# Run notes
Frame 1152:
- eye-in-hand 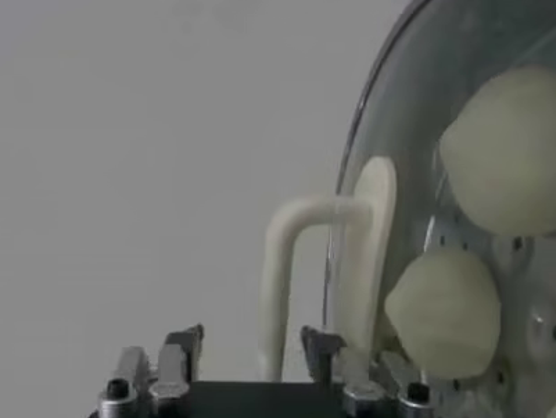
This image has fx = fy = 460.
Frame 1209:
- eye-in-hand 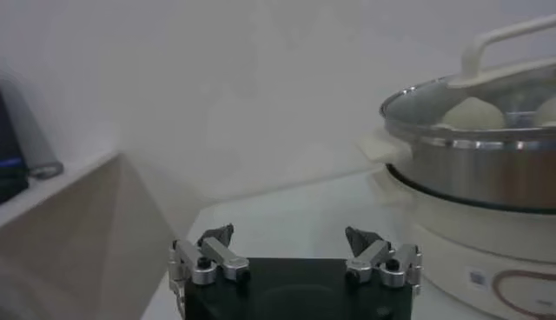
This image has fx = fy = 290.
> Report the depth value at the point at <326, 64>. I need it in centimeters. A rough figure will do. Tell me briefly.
Around 64 cm.
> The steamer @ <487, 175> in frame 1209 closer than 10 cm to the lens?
no
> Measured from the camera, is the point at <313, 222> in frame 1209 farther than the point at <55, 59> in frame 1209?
no
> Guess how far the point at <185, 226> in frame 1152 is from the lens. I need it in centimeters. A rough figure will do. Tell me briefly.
Roughly 53 cm from the viewpoint.
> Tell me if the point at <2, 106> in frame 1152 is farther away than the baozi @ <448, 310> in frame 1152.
yes
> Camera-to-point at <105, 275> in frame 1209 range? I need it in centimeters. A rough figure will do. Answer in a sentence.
That's 88 cm.
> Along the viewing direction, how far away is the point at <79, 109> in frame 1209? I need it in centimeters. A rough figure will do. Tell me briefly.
Maybe 71 cm.
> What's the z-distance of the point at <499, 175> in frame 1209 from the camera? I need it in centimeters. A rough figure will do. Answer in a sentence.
The depth is 24 cm.
